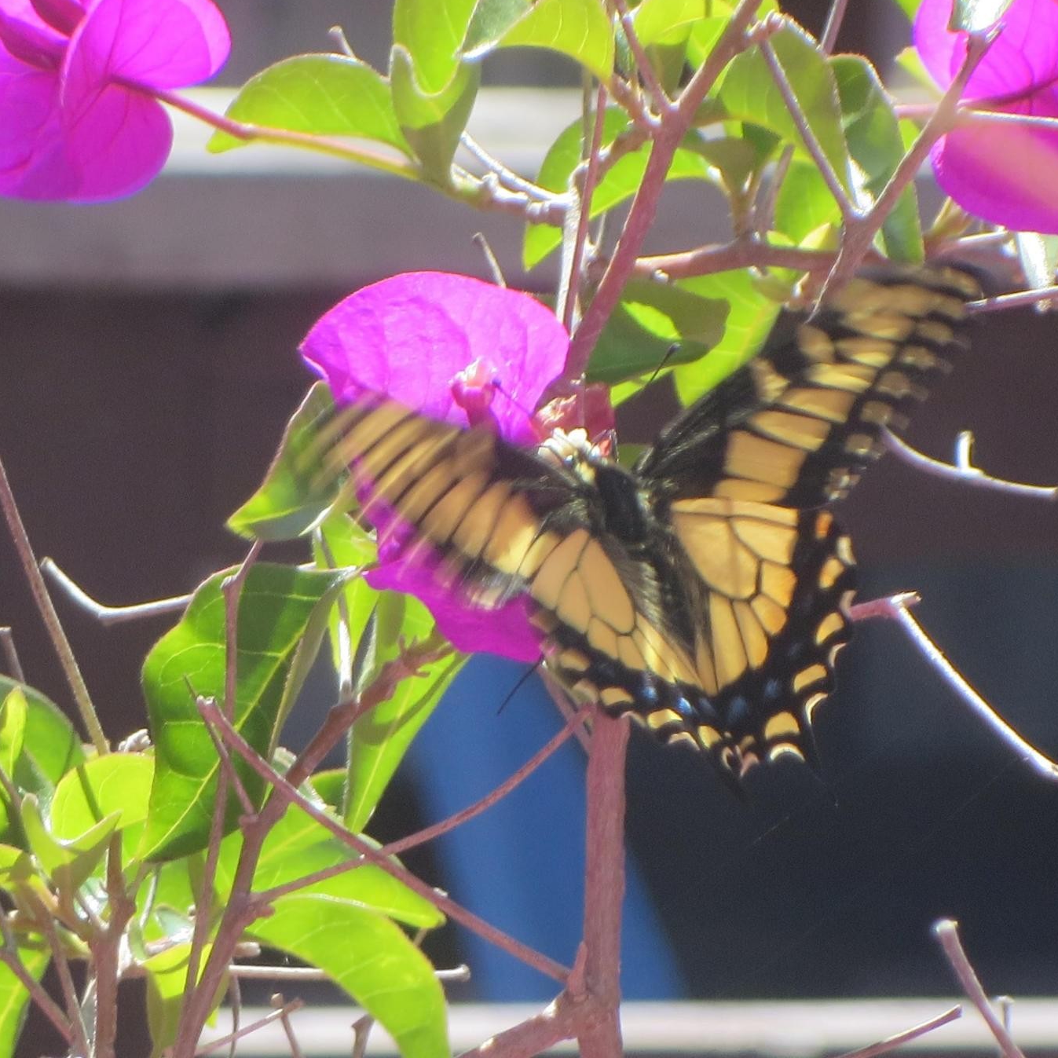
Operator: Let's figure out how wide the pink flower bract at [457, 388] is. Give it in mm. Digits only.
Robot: 25
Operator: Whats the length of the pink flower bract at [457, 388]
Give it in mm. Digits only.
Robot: 43
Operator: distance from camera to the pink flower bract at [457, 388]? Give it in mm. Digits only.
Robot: 293
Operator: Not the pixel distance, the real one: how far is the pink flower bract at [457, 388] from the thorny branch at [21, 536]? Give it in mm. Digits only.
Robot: 63
